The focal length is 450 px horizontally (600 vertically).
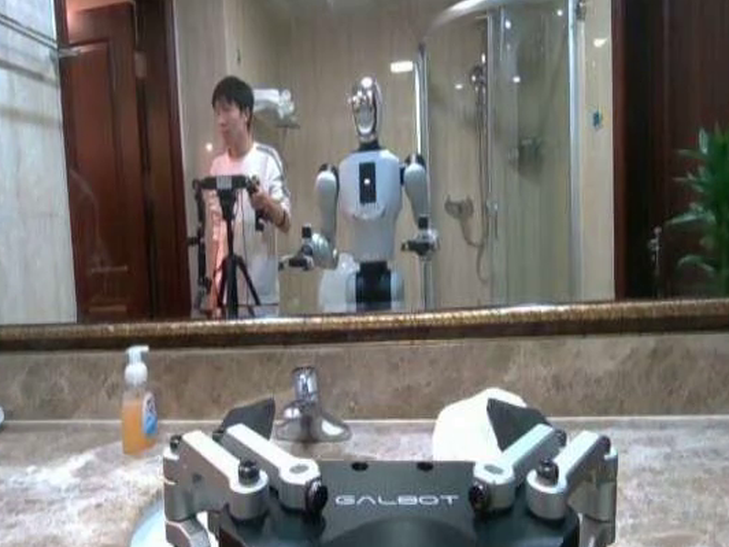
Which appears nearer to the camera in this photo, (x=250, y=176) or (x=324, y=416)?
(x=324, y=416)

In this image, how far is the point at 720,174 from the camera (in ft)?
3.666

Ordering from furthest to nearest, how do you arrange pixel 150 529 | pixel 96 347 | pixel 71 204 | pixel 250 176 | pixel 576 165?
pixel 576 165 > pixel 250 176 > pixel 71 204 > pixel 96 347 > pixel 150 529

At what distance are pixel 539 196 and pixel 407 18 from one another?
149.6 cm

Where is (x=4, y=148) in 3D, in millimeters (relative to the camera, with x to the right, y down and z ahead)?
(-1226, -319, 1483)

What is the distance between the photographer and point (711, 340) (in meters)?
0.893

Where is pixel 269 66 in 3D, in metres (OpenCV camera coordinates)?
(-0.695, -1.136, 3.214)

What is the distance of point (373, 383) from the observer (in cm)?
98.9

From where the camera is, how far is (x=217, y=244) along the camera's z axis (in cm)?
233.6

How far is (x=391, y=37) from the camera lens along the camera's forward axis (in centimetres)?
342.3

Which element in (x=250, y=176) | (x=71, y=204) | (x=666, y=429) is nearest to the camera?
(x=666, y=429)

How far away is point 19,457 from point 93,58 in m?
2.083

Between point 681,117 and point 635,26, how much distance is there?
409mm

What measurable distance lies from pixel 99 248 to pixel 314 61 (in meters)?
1.886

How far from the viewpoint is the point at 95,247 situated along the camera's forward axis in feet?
7.840

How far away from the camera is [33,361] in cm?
109.5

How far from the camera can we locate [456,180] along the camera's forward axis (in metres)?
3.427

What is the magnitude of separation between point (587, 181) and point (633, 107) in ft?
1.645

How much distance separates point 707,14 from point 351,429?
1710 mm

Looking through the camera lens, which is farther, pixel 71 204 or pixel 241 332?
pixel 71 204

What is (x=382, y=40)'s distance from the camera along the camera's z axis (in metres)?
3.429

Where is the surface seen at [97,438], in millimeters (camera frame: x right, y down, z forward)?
(-602, 278, 994)
